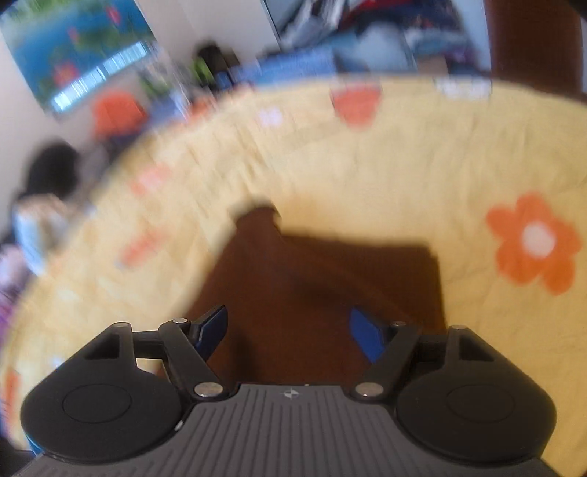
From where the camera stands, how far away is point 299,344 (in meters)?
0.15

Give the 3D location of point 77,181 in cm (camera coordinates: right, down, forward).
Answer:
(-70.2, -21.2, 67.3)

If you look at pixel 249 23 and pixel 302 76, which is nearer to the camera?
pixel 302 76

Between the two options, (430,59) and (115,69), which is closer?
(430,59)

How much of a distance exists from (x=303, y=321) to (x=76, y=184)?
0.91 meters

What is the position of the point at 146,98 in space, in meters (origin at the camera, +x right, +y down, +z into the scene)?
(-1.193, -1.230, 1.785)

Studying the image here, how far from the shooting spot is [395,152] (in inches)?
10.29

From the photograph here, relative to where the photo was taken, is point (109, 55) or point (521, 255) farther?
point (109, 55)

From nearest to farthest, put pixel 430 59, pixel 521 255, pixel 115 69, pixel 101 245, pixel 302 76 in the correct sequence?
pixel 521 255 < pixel 101 245 < pixel 302 76 < pixel 430 59 < pixel 115 69

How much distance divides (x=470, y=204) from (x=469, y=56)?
1858 millimetres

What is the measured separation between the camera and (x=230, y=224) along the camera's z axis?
27.1 centimetres

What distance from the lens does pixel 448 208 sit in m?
0.20

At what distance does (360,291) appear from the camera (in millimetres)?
157

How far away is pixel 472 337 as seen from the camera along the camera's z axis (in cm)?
7.3

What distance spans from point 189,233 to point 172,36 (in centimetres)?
267.3

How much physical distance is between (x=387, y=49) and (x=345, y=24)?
29.0 centimetres

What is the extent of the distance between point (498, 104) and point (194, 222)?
438mm

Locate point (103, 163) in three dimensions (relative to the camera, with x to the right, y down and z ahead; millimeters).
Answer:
(-614, -273, 707)

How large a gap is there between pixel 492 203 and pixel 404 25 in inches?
65.48

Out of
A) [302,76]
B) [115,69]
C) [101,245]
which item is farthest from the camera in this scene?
[115,69]

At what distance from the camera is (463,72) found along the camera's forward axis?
1.23 meters

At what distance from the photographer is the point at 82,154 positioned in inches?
28.59

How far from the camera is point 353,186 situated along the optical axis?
25.0cm
